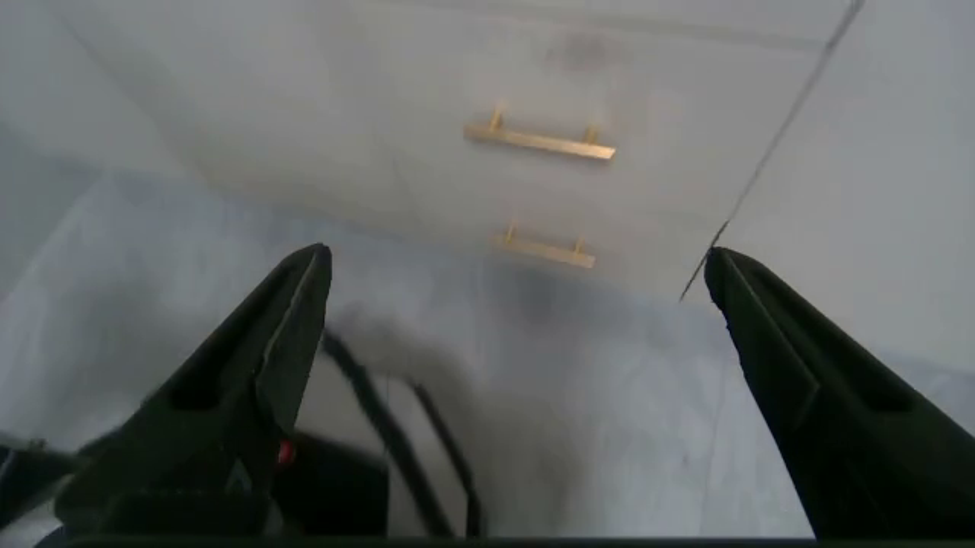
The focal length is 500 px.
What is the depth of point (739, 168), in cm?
42.8
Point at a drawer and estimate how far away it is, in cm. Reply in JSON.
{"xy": [686, 99], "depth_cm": 38.3}
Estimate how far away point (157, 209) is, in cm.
102.7
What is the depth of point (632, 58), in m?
0.37
